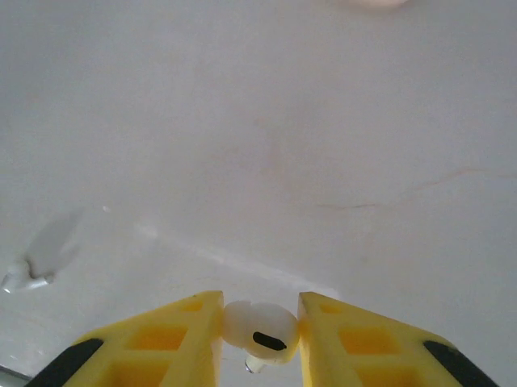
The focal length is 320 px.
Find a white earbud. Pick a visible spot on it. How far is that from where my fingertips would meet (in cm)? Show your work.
Where the fingertips would meet: pixel (261, 307), depth ≈ 9.4 cm
White earbud: pixel (18, 280), depth ≈ 22.4 cm
Ahead = object depth - fingertip depth = 22.4 - 9.4 = 13.0 cm
Right of the fingertips ≈ -17.1 cm
Down from the fingertips ≈ 2.9 cm
Distance = sqrt(ahead^2 + right^2 + down^2) = sqrt(13.0^2 + (-17.1)^2 + 2.9^2) = 21.7 cm
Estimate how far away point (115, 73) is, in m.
0.19
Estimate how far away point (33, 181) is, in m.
0.21
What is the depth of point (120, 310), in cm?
22.9
